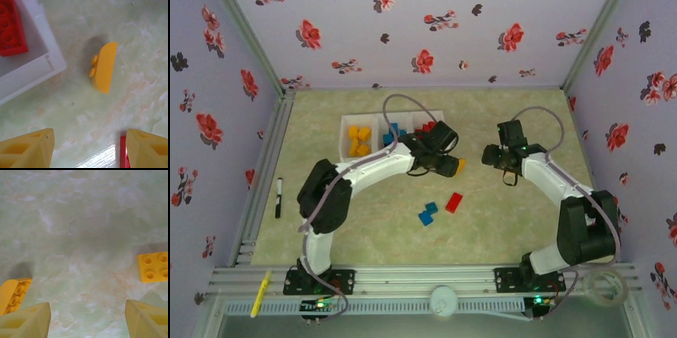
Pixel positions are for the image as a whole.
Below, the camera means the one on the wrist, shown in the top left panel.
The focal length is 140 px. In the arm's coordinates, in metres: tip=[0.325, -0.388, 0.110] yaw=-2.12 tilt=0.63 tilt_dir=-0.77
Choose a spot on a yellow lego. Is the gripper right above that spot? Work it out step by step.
Yellow lego: pixel (103, 66)
Going straight down, the gripper lands at: (79, 112)
Gap right in the image ≈ 0.024 m
Gap up in the image ≈ 0.056 m
Image right, in the arm's axes = (cos(yaw), sin(yaw)) = (cos(-2.12), sin(-2.12)) = (-0.522, -0.853)
Image up, in the arm's axes = (-sin(yaw), cos(yaw)) = (0.853, -0.522)
Move = gap right × image right + gap up × image up = 0.024 × (-0.522, -0.853) + 0.056 × (0.853, -0.522) = (0.035, -0.050) m
Goal = tip + move = (0.325, -0.388) + (0.035, -0.050) = (0.360, -0.438) m
Distance to move = √(0.035² + (-0.050)²) = 0.061 m
Lined up (within 0.02 m)? 0.061 ≥ 0.02, so no
